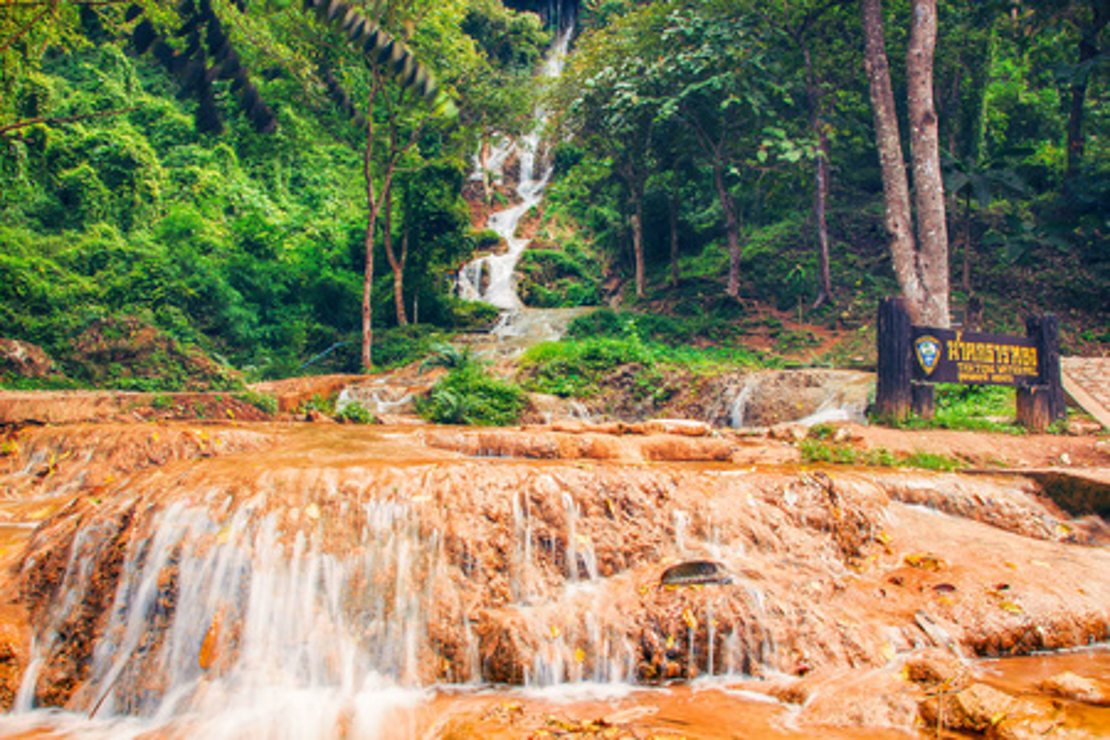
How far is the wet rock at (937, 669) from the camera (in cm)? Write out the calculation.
Edges: (904, 663), (971, 675)
Real size ≈ 39.8 cm
Apparent size = √((971 − 904)² + (675 − 663)²) = 68 px
Focal length ≈ 620 px
Depth = focal length × real size / apparent size = 620 × 39.8 / 68 = 362.9 cm
